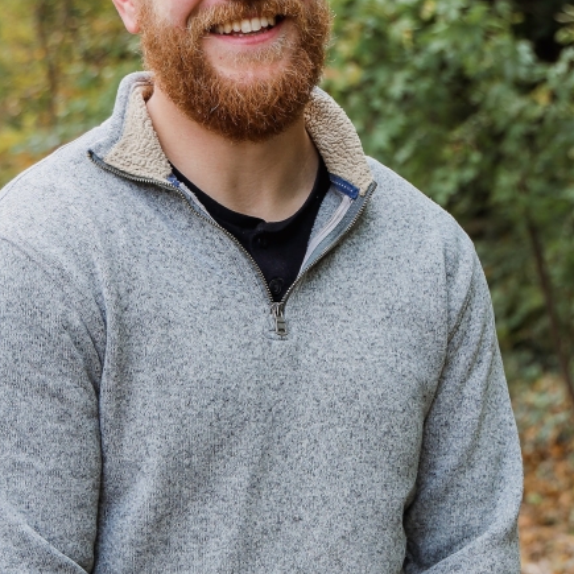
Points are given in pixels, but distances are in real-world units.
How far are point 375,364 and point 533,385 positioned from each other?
307 inches

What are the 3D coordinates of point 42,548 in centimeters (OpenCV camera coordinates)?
(-32, 34, 146)

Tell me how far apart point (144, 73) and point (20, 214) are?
45 cm

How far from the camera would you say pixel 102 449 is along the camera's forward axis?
1570 mm

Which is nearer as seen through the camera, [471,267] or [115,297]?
[115,297]

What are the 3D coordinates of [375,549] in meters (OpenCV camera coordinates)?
(0.13, 0.39, 1.68)

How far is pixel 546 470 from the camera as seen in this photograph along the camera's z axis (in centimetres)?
773

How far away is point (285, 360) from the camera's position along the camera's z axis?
1.63 m

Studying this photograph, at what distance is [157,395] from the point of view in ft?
5.14

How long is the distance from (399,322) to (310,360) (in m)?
0.17

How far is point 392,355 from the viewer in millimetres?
1705

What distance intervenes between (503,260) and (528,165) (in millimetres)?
2037

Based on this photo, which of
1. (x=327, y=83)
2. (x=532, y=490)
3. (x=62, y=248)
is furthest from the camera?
(x=532, y=490)

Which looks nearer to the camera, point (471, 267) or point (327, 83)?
point (471, 267)

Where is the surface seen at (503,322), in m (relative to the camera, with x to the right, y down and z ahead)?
(1.68, 0.28, 8.85)

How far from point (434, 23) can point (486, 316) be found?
4014 millimetres

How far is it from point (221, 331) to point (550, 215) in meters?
5.45

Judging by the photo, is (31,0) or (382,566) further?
(31,0)

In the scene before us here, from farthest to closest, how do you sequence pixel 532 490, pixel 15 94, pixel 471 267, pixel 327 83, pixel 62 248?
1. pixel 15 94
2. pixel 532 490
3. pixel 327 83
4. pixel 471 267
5. pixel 62 248

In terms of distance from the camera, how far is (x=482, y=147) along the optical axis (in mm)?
6276

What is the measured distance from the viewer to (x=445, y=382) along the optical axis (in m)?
1.81

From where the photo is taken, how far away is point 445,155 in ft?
19.1

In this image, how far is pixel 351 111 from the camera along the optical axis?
5391mm
